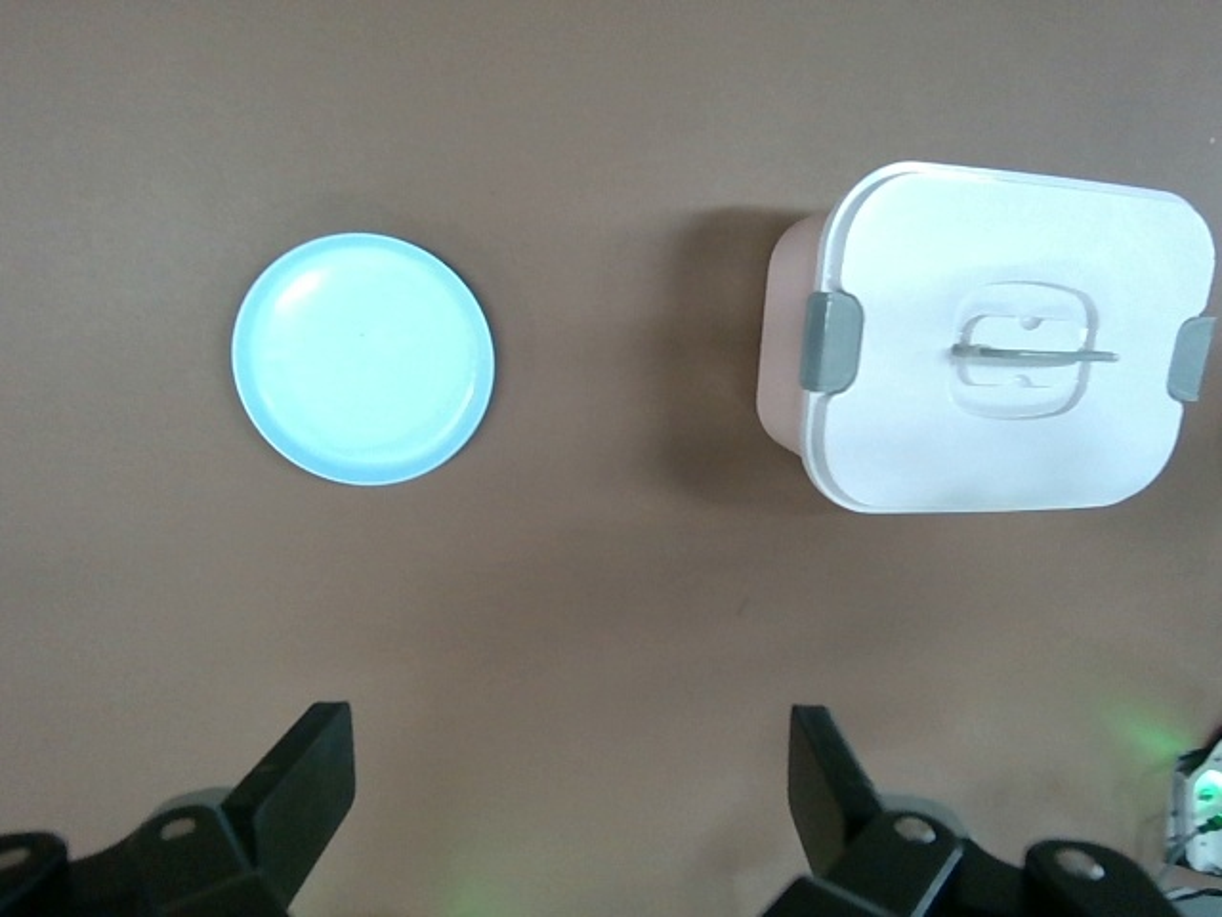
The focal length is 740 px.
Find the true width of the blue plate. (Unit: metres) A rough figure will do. 0.19
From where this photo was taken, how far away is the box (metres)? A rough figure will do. 0.52
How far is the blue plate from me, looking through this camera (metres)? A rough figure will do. 0.56
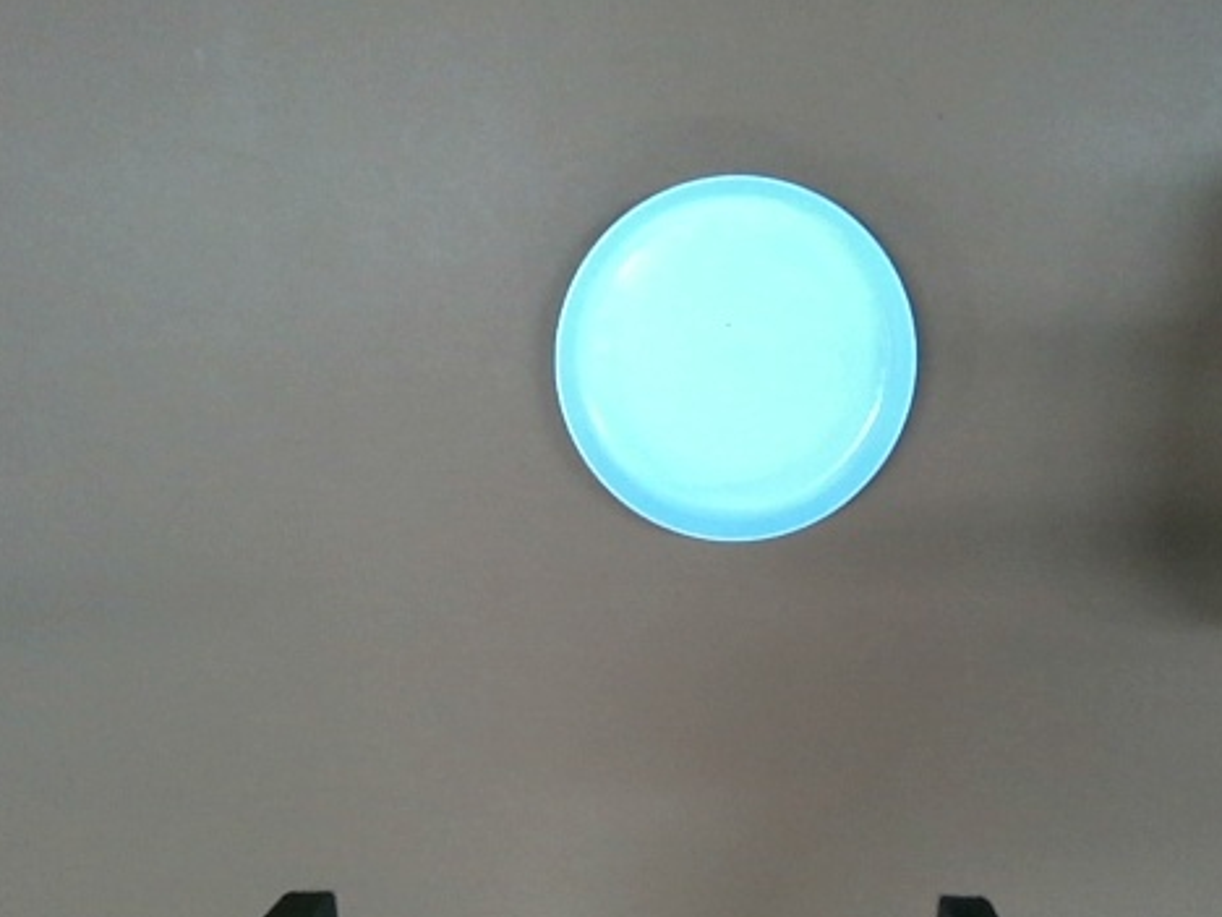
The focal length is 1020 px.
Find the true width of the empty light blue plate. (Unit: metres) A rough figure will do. 0.19
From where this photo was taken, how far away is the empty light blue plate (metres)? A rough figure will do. 0.53
